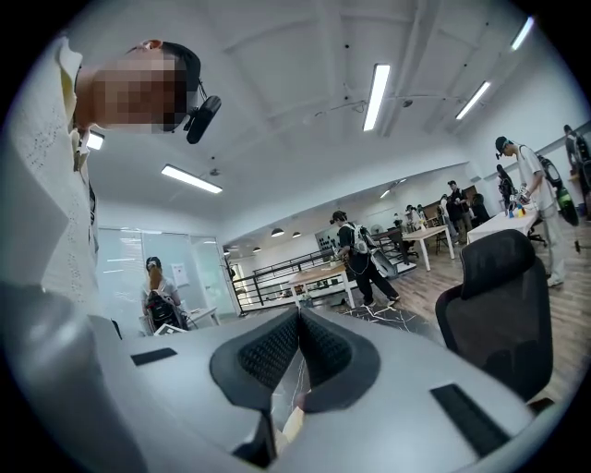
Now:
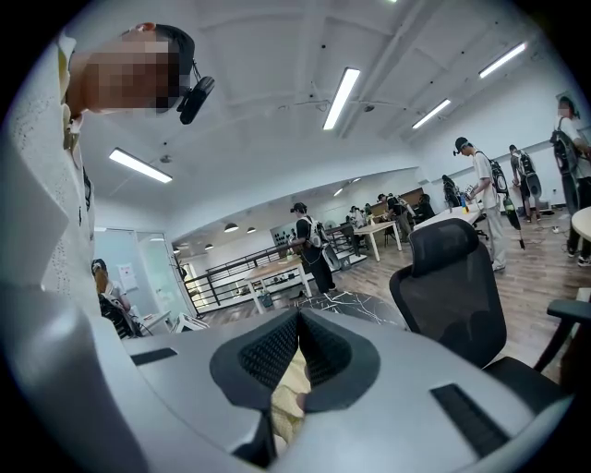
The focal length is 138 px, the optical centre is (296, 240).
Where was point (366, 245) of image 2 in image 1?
[415, 252]
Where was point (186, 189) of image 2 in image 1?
[235, 198]
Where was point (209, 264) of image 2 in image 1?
[256, 266]
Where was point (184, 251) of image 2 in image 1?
[234, 253]
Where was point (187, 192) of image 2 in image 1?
[237, 200]
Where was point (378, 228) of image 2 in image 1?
[428, 234]
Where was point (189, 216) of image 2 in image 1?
[239, 222]
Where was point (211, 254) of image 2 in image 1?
[259, 256]
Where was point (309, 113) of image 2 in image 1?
[347, 115]
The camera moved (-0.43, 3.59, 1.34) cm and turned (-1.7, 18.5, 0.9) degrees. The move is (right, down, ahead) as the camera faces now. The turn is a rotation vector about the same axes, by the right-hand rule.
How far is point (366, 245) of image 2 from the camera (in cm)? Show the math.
Same point in image 1: (415, 252)
Lens distortion: too large to triangulate
Estimated depth ≈ 486.6 cm
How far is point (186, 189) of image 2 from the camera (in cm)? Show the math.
Same point in image 1: (235, 198)
Lens distortion: too large to triangulate
Estimated depth ≈ 310.5 cm
